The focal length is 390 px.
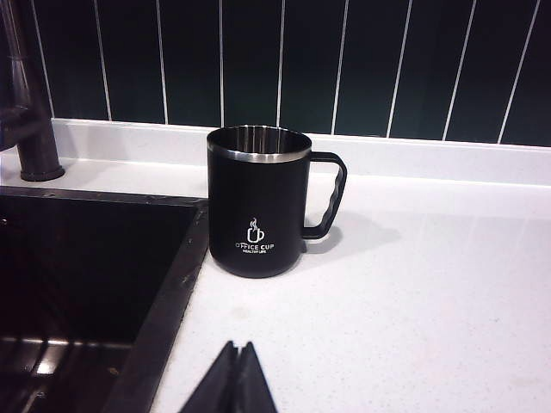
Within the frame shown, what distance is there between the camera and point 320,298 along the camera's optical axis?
0.311 m

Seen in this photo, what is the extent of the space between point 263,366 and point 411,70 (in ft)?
1.389

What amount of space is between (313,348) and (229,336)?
0.191ft

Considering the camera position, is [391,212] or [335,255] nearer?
[335,255]

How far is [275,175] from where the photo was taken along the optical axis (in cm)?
28.4

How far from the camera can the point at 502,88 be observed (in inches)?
20.54

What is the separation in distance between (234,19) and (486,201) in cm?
39.4

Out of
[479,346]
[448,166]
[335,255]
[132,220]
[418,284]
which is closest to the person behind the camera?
[479,346]

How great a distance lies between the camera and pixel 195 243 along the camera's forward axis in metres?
0.369

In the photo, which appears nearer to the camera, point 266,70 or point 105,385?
point 105,385

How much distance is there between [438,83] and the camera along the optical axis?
0.519 m

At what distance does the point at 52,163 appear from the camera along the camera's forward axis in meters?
0.493

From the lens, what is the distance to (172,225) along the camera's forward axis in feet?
1.443

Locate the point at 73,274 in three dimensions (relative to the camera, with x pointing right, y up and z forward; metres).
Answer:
(-0.245, -0.082, 0.467)

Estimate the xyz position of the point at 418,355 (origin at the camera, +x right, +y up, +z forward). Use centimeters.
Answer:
(9.2, -10.0, 26.2)

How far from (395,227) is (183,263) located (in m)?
0.228

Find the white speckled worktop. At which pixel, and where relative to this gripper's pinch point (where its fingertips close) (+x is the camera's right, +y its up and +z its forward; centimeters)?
[413,284], offset (12.2, -3.0, 23.7)

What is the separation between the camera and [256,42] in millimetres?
500

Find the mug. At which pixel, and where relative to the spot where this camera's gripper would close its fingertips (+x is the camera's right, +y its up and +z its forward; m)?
[256,203], offset (-0.009, 0.038, 0.195)
